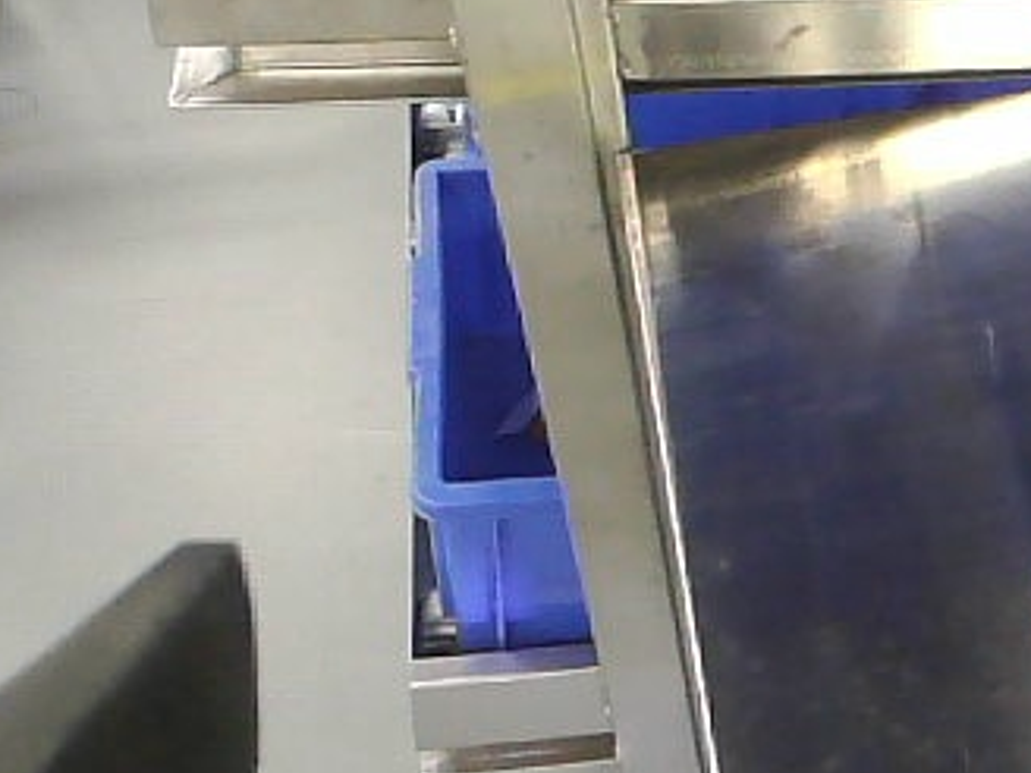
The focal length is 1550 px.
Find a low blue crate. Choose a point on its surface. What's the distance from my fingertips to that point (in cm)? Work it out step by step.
Where the fingertips would meet: pixel (688, 641), depth ~ 12.0 cm
Low blue crate: pixel (485, 491), depth ~ 96.7 cm
Forward = object depth - fingertip depth = 96.7 - 12.0 = 84.7 cm
Right of the fingertips ~ -12.5 cm
Down from the fingertips ~ 11.8 cm
Total distance = sqrt(forward**2 + right**2 + down**2) = sqrt(84.7**2 + (-12.5)**2 + 11.8**2) = 86.4 cm
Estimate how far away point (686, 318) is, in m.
0.596
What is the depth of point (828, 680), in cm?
46.3
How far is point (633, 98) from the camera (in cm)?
68.9
